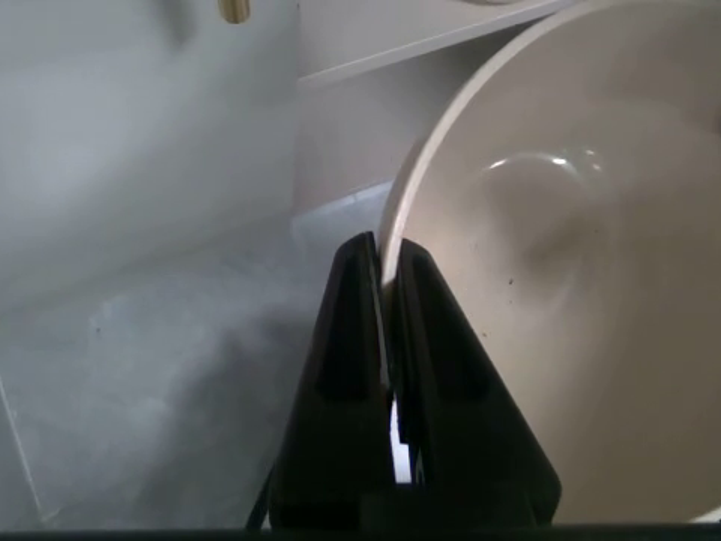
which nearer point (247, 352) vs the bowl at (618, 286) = The bowl at (618, 286).
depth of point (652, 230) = 18.7 cm.
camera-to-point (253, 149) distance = 36.5 cm.
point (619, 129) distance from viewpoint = 17.5 cm.
